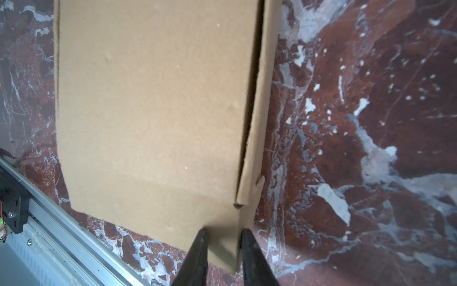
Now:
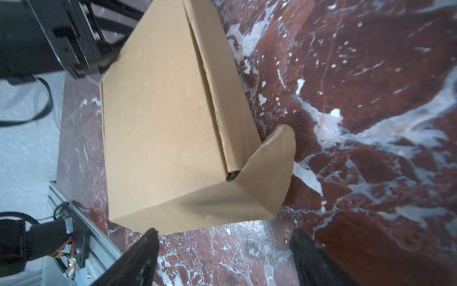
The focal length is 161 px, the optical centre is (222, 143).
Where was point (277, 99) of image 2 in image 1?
[329, 112]
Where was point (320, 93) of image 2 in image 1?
[382, 123]
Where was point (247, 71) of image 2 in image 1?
[298, 62]
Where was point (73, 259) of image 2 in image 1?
[2, 221]
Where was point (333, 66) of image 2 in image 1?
[408, 98]
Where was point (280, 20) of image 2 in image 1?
[363, 9]
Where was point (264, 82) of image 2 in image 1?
[318, 85]
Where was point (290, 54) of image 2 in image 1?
[361, 63]
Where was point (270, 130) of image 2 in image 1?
[310, 145]
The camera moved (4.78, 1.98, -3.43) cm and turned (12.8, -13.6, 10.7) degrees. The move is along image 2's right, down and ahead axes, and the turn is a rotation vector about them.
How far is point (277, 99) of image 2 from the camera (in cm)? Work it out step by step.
Match in image 1: (329, 112)
Lens distortion: small
Corrected for the turn = (329, 112) rotated by (-12.8, 13.6, -10.7) degrees = (384, 119)
Shift in x = 384 - 277 = 107 px
Pixels from centre = 384 - 222 = 162 px
Depth = (focal length · move right - pixels from centre · move ahead) / shift = (161 · 4.78 - 162 · (-3.43)) / 107 = (769.58 - (-555.66)) / 107 = 1325.24 / 107 = 12.4 cm
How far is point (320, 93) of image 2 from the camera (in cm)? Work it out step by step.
Match in image 1: (382, 123)
Lens distortion: small
Corrected for the turn = (382, 123) rotated by (-12.8, 13.6, -10.7) degrees = (470, 116)
Shift in x = 470 - 320 = 150 px
Pixels from centre = 470 - 222 = 248 px
Depth = (focal length · move right - pixels from centre · move ahead) / shift = (161 · 4.78 - 248 · (-3.43)) / 150 = (769.58 - (-850.64)) / 150 = 1620.22 / 150 = 10.8 cm
